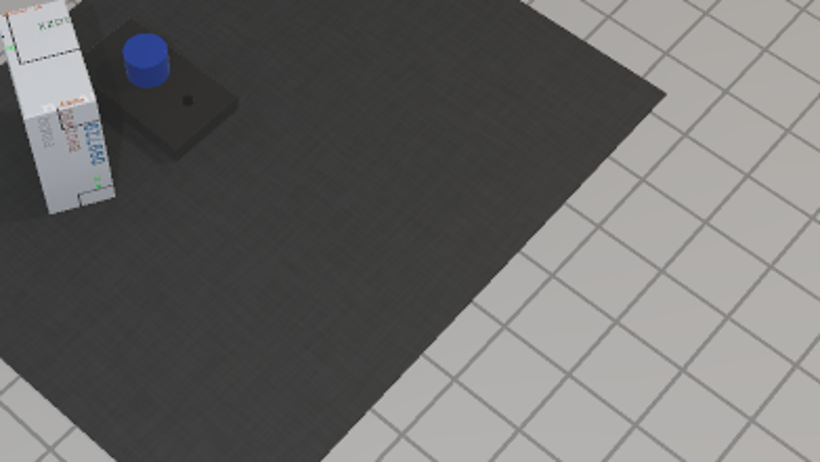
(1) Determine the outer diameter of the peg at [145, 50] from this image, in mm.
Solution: 23 mm
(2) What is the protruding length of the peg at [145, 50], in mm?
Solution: 17 mm
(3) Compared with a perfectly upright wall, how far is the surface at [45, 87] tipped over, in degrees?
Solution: 90°
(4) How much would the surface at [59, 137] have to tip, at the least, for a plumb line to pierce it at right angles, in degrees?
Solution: 90°
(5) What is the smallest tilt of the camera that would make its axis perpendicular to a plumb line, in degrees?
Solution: 58°
